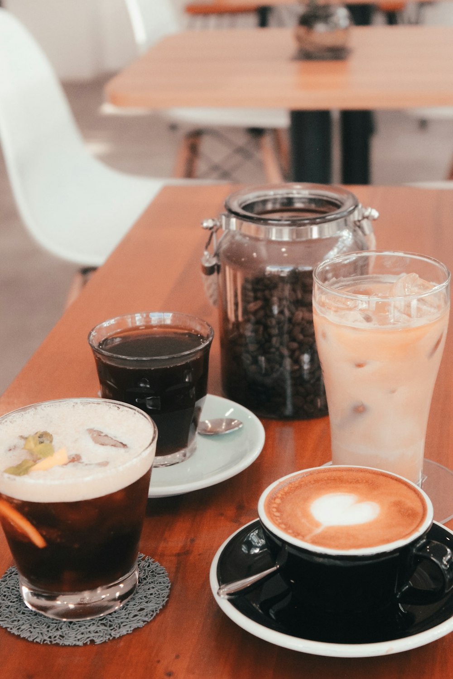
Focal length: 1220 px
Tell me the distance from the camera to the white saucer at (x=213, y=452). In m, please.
0.767 m
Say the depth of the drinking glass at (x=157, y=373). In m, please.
0.738 m
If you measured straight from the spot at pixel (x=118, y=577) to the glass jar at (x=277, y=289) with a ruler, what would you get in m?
0.235 m
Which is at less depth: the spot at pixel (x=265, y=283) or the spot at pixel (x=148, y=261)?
the spot at pixel (x=265, y=283)
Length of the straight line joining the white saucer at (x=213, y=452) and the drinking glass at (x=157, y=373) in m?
0.067 m
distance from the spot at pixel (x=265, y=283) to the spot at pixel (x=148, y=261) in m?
0.319 m
